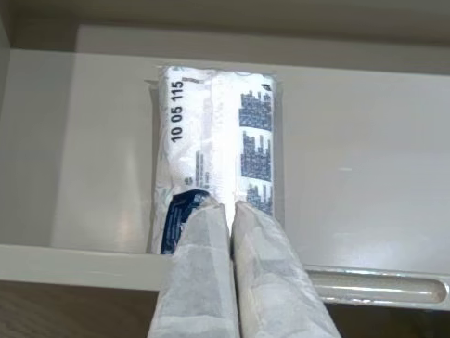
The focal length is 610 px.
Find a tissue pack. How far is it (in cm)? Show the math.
Location: (214, 145)
Edges: (158, 158), (274, 165)
Size in pixels = √((274 − 158)² + (165 − 158)²) = 116 px
Physical size ≈ 9.8 cm
Depth = focal length × physical size ÷ size in pixels = 610 × 9.8 ÷ 116 = 51.5 cm
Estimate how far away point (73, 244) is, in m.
0.522
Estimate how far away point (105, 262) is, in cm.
30.0
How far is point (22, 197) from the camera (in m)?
0.533
